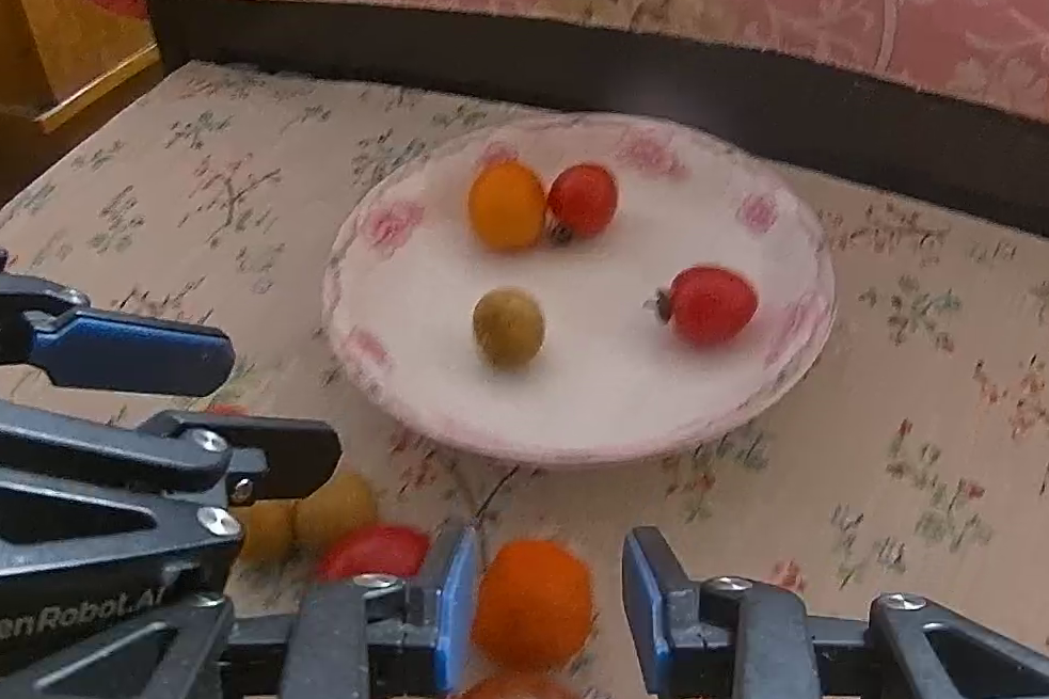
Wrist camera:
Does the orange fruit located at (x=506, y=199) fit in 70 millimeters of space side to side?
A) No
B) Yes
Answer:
B) Yes
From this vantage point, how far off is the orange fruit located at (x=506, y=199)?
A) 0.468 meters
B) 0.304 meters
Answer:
B) 0.304 meters
